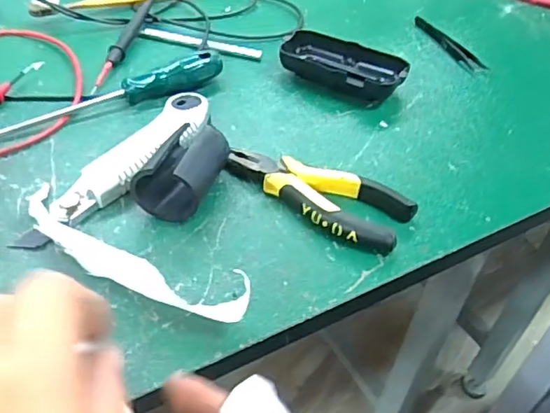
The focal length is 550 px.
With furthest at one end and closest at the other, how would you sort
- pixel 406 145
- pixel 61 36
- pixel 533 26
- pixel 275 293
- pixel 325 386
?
1. pixel 325 386
2. pixel 533 26
3. pixel 61 36
4. pixel 406 145
5. pixel 275 293

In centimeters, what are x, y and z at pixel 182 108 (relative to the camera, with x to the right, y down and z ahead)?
(-7.1, -7.5, 42.4)

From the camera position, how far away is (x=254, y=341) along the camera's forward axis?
0.980 feet

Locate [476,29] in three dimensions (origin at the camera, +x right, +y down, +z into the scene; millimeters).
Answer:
(218, -192, 599)

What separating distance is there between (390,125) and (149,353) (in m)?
0.271

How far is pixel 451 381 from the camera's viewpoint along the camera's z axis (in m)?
1.155

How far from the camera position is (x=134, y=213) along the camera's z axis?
366 millimetres

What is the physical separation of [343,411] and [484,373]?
285mm

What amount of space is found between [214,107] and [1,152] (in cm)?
16.4

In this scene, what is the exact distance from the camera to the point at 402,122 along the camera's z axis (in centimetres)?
45.9

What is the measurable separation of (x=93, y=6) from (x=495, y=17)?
43.4cm

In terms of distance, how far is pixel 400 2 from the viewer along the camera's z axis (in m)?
0.633

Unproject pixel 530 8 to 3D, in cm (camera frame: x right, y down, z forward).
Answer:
(30.0, -23.2, 65.1)

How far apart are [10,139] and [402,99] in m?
0.320

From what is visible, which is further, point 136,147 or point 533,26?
point 533,26

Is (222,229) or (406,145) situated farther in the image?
(406,145)

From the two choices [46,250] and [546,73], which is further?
[546,73]

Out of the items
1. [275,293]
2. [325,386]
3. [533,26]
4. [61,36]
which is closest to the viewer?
[275,293]

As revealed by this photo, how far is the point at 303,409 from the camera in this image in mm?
1097

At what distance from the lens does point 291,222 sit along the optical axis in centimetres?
36.5

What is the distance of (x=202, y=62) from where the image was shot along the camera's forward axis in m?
0.472

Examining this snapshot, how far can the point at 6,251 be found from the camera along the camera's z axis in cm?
33.5
